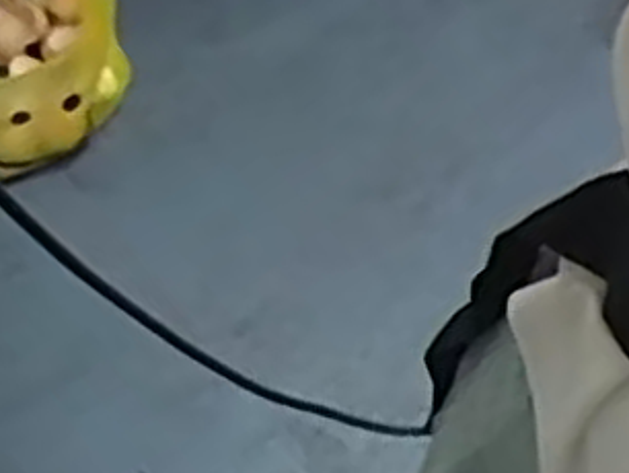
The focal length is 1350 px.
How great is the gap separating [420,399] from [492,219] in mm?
213

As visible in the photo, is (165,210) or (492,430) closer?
(492,430)

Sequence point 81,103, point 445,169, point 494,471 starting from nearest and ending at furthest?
point 494,471
point 81,103
point 445,169

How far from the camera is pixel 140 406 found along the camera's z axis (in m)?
1.23

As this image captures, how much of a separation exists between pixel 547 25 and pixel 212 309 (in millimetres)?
454

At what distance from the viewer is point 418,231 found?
136.3cm

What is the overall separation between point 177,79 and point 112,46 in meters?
0.08

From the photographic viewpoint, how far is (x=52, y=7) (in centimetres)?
125.6

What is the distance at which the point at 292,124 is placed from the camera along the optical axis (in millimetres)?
1326

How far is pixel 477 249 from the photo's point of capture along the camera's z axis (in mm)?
1386

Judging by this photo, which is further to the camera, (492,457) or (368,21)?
(368,21)

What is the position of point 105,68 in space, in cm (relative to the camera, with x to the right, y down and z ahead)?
(-18.8, -15.0, 123.5)

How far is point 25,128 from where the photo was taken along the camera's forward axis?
4.113 ft

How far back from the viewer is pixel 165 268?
4.247 feet

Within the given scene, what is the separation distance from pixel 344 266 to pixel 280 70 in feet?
0.66

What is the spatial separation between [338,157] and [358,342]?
184mm

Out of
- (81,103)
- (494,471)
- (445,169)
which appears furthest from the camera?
(445,169)

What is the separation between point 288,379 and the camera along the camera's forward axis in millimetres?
1290

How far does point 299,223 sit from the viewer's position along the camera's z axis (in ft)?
4.38

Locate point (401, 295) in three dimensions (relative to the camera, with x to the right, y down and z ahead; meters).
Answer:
(0.088, 0.059, 1.350)

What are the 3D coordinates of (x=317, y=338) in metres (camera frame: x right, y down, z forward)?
(0.003, 0.100, 1.320)

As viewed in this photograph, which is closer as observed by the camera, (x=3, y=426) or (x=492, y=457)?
(x=492, y=457)

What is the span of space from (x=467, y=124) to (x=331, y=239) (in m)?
0.18
